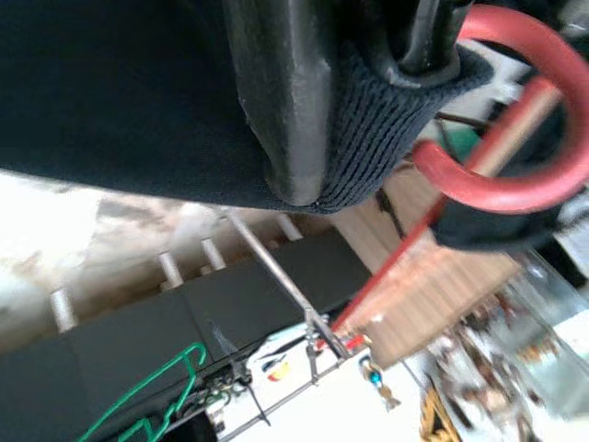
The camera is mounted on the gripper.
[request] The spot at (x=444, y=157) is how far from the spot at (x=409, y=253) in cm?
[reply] 74.0 centimeters.
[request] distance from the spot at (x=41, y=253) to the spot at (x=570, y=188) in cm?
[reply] 133.1 centimeters.
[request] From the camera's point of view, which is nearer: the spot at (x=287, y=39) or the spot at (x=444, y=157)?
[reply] The spot at (x=287, y=39).
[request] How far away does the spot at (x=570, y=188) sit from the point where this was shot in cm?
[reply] 9.1 centimeters.
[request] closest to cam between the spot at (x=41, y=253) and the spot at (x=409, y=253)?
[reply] The spot at (x=409, y=253).
